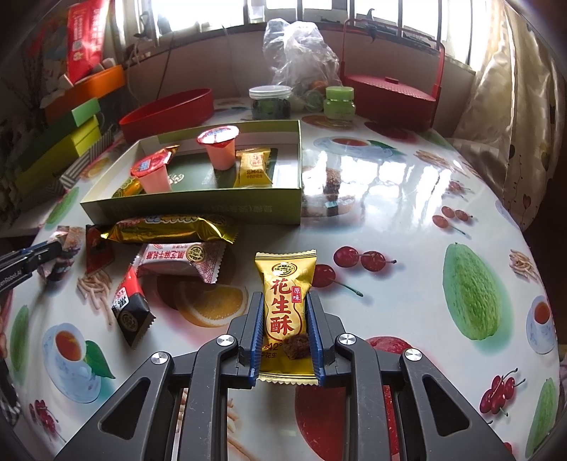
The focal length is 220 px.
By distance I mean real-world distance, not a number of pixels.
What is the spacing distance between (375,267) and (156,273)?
16.2cm

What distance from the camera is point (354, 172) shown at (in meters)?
0.224

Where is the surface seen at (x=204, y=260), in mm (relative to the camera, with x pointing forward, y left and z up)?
(140, 52, -12)

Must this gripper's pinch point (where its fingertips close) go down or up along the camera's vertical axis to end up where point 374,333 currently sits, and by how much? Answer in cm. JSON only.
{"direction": "down", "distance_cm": 2.0}

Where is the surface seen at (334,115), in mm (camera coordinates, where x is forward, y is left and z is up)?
(314, -87, 212)

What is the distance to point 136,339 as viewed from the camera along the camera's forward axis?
0.106 metres

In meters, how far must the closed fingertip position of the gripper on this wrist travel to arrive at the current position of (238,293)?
0.032

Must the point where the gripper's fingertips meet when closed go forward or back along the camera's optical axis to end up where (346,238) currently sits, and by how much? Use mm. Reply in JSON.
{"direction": "forward", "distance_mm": 36}

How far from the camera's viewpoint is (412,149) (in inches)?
10.78

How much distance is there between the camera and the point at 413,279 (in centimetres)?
13.9

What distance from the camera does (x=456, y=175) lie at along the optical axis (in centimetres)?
23.2

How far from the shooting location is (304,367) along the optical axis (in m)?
0.094

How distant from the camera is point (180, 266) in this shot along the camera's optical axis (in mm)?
136

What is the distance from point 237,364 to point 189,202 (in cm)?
13.1

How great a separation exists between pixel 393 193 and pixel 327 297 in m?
0.137

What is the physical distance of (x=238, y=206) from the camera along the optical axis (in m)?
0.162

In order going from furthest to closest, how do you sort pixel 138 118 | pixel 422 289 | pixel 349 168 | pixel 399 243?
pixel 138 118
pixel 349 168
pixel 399 243
pixel 422 289

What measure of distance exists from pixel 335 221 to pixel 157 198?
149 millimetres

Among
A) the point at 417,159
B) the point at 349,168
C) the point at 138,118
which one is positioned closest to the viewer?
the point at 349,168

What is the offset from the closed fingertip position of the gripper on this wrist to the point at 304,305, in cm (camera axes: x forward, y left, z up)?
(-2.2, -1.0, 0.4)

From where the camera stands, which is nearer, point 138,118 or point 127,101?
point 138,118

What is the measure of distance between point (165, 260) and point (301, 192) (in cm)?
10.6

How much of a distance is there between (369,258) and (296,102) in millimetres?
343

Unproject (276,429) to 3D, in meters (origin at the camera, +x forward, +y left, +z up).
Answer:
(0.085, 0.003, -0.101)

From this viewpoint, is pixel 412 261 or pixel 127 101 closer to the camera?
pixel 412 261

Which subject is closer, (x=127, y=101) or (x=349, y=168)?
(x=349, y=168)

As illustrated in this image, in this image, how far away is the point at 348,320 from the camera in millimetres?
125
